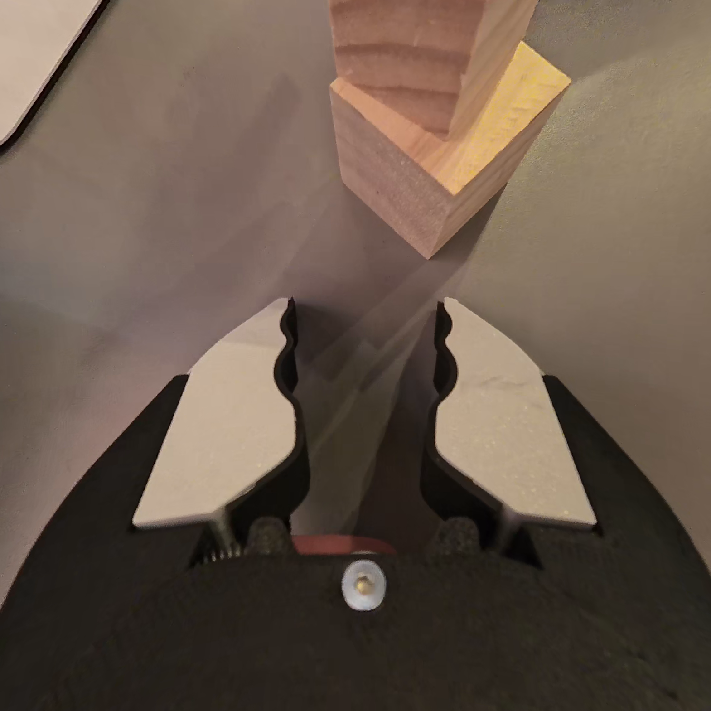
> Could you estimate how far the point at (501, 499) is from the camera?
6.4 cm
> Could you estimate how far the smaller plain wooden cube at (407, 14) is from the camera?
7.1 cm
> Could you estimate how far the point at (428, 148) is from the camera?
9.7 cm
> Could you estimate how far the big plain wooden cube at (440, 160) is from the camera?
9.7 cm
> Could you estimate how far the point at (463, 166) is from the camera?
9.7 cm
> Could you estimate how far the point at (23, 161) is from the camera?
15.8 cm
